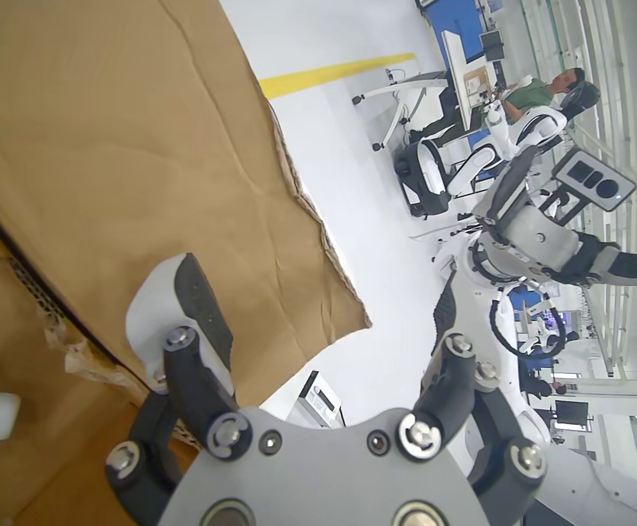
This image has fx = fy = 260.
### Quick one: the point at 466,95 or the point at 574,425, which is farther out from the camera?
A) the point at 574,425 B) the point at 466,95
A

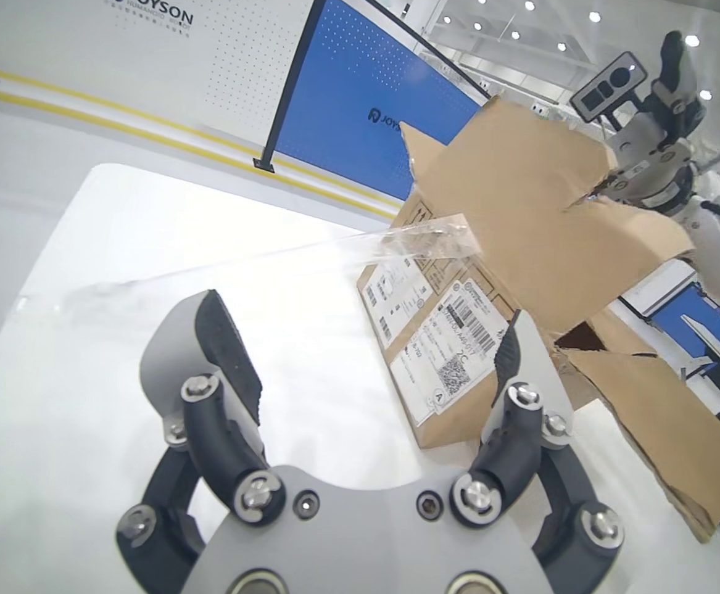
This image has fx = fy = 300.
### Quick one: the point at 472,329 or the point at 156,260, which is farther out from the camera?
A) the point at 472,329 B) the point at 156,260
B

